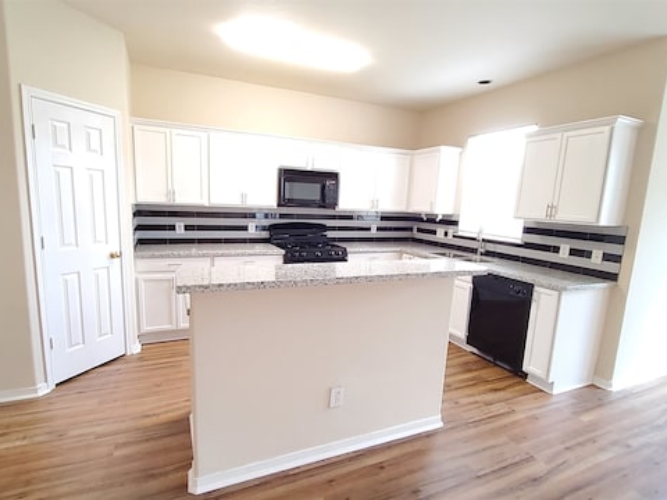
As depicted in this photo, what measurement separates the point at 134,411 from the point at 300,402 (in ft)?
4.18

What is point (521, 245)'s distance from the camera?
3684mm

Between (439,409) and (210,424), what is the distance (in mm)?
1464

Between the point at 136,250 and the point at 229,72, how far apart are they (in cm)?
206

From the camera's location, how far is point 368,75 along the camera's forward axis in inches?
140

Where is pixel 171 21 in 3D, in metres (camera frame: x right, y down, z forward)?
(-1.21, -1.69, 2.54)

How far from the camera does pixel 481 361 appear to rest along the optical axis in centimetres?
344

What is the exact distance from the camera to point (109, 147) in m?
2.73

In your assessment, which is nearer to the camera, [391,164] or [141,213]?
[141,213]

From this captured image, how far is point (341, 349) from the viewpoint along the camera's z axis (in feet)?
6.42

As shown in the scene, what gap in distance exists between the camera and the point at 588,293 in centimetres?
291

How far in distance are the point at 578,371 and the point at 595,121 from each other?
1998 mm

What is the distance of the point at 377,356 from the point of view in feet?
6.80

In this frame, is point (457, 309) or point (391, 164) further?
point (391, 164)

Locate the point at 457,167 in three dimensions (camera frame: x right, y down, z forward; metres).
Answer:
(1.48, -1.00, 4.32)

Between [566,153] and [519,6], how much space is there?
49.1 inches

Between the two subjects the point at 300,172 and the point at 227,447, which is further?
the point at 300,172

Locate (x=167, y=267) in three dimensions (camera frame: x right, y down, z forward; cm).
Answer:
(-162, 17, 332)

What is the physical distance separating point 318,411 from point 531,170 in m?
2.71

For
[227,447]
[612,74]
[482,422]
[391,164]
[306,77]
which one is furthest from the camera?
[391,164]

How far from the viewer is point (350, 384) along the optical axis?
2.03m

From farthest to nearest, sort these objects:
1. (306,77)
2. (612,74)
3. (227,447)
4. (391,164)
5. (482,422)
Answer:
(391,164) → (306,77) → (612,74) → (482,422) → (227,447)

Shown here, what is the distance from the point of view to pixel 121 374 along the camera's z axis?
2784 mm
